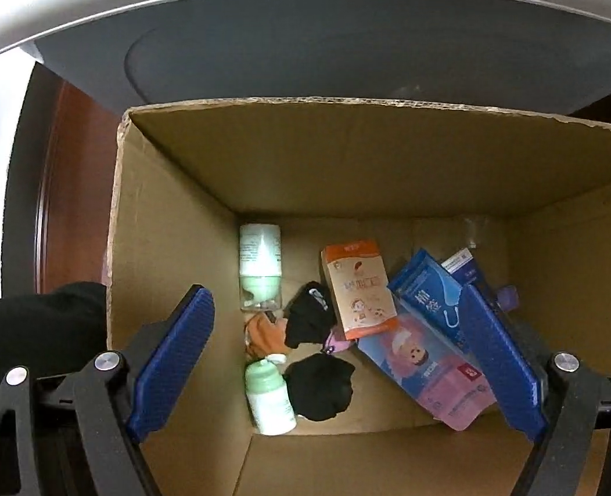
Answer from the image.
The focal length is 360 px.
Can you tell how far the spot at [255, 323] is from the camera? -> roughly 39.6 cm
What is the direct line distance between the spot at [179, 70] and the spot at [255, 323]? -> roughly 28.0 cm
Say which is more distant from the camera: the spot at [179, 70] or the spot at [516, 388]. -> the spot at [179, 70]
what depth is the spot at [308, 278] at -> roughly 41.2 cm
Estimate how far from the lens the spot at [116, 46] is. -> roughly 16.2 cm
Which is nearer to us in this shot, the spot at [265, 453] or the spot at [178, 368]? -> the spot at [178, 368]
